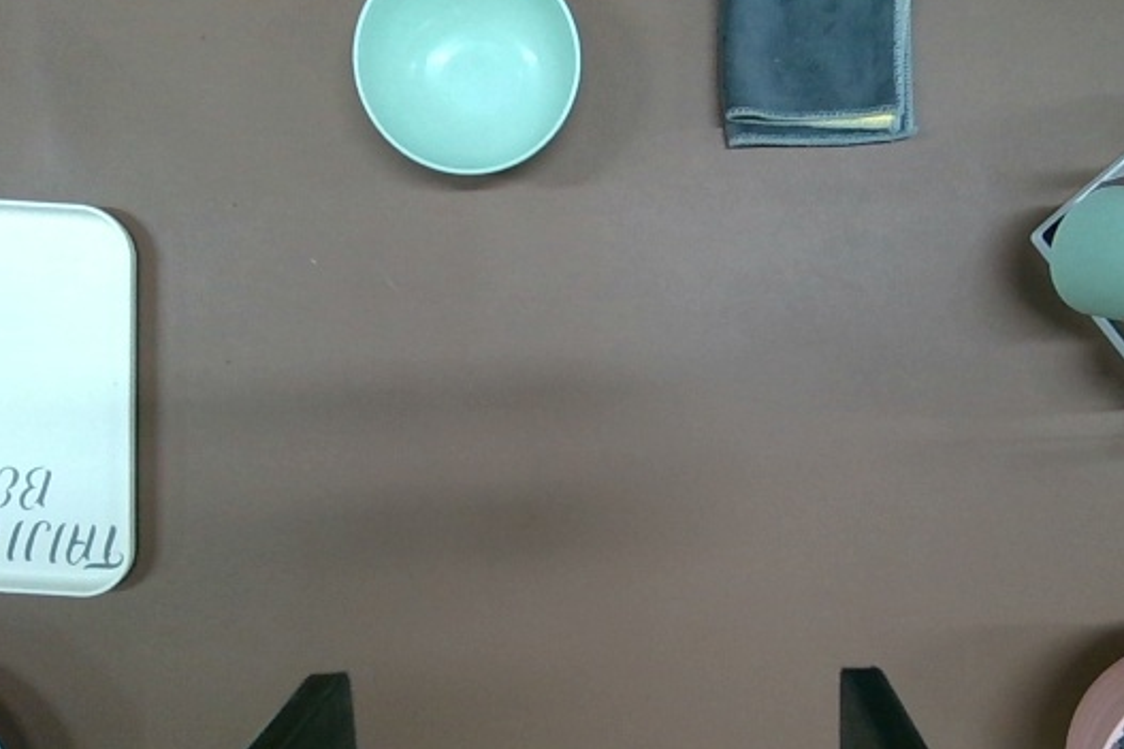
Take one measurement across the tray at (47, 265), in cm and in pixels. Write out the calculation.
True span ≈ 26.6 cm
Edges: (51, 203), (51, 594)
Span in the image = 594 - 203 = 391 px
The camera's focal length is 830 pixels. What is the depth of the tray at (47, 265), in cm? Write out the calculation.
Depth = focal length · true span / span in the image = 830 · 26.6 / 391 = 56.5 cm
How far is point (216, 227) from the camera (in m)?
0.549
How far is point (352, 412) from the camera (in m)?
0.560
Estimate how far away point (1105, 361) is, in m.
0.555
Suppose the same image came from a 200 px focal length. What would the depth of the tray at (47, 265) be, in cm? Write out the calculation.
Depth = focal length · true span / span in the image = 200 · 26.6 / 391 = 13.6 cm
